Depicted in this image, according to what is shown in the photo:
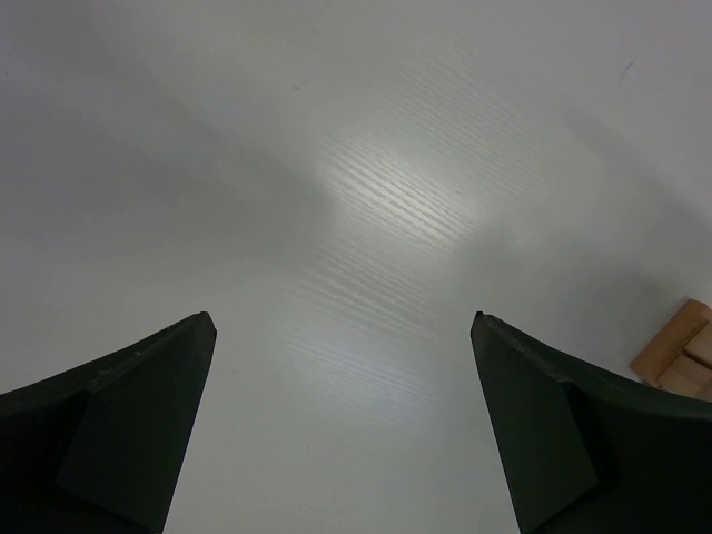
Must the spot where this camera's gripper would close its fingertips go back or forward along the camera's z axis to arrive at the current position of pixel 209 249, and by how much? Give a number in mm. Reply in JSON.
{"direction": "forward", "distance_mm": 109}

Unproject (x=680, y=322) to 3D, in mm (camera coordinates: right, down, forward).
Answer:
(259, 44, 350)

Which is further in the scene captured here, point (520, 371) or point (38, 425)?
point (520, 371)

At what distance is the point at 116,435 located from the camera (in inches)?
3.52

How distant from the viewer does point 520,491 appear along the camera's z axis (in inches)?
4.13

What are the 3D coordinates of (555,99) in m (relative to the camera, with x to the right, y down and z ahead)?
(0.124, -0.106, 0.274)

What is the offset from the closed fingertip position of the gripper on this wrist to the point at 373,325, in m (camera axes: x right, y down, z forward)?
(0.016, 0.021, 0.148)

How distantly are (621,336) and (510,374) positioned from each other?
0.967 feet

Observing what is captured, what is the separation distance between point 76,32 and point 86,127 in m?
0.044

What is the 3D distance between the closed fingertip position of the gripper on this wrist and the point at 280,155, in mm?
136

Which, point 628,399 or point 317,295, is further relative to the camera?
point 317,295

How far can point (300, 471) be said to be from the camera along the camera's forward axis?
32.4 centimetres

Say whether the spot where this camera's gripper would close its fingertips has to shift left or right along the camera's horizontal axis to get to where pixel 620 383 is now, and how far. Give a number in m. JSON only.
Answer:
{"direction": "right", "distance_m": 0.058}

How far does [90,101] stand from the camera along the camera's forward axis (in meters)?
0.222

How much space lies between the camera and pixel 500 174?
11.10 inches

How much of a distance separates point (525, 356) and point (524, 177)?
0.214 meters

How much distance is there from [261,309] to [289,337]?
27mm

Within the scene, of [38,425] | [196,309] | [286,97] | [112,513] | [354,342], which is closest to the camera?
[38,425]

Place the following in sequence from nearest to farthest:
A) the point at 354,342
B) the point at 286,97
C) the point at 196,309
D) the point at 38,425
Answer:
the point at 38,425, the point at 286,97, the point at 196,309, the point at 354,342

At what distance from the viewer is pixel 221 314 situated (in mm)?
273

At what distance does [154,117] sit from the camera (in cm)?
23.0

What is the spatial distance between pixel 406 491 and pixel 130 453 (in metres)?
0.307

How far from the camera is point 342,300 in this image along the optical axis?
287 mm

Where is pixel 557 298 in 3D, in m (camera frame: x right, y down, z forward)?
(0.147, 0.023, 0.323)

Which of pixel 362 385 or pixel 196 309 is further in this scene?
pixel 362 385

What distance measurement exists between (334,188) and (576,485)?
21.1 centimetres

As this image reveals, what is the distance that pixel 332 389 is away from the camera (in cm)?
30.7
